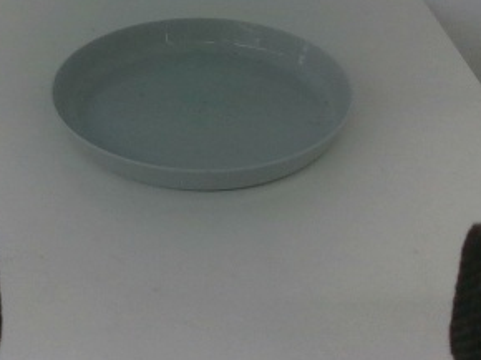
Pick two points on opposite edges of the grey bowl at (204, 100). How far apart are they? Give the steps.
True size ≈ 18.0 cm
Opposite edges: (55, 104), (349, 104)
Size in pixels = 349 − 55 = 294 px
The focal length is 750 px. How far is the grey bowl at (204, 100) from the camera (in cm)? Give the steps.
Depth = focal length × true size ÷ size in pixels = 750 × 18.0 ÷ 294 = 45.9 cm
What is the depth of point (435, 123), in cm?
47.8
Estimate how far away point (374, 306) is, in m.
0.345
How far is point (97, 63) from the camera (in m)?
0.503
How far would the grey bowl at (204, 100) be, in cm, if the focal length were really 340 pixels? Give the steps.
Depth = focal length × true size ÷ size in pixels = 340 × 18.0 ÷ 294 = 20.8 cm
